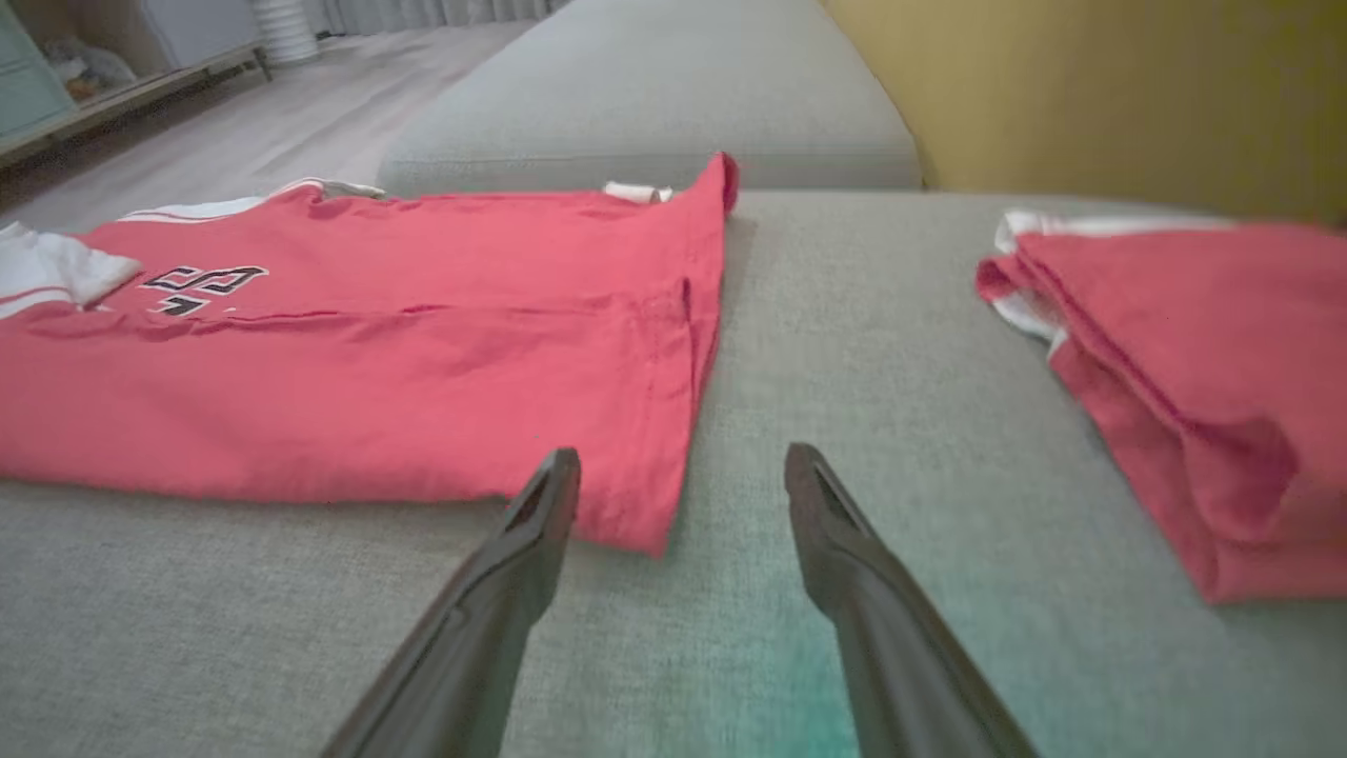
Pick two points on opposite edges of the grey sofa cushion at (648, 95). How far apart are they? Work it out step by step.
Real span ≈ 48.7 cm
Edges: (436, 99), (882, 91)
Apparent span = √((882 − 436)² + (99 − 91)²) = 446 px
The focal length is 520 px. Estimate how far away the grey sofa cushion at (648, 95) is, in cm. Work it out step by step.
Depth = focal length × real span / apparent span = 520 × 48.7 / 446 = 56.8 cm
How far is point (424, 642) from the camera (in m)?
0.07
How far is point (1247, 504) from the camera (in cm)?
11.4
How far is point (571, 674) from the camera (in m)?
0.12
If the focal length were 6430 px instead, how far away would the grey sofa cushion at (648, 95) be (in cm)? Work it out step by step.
Depth = focal length × real span / apparent span = 6430 × 48.7 / 446 = 702.1 cm
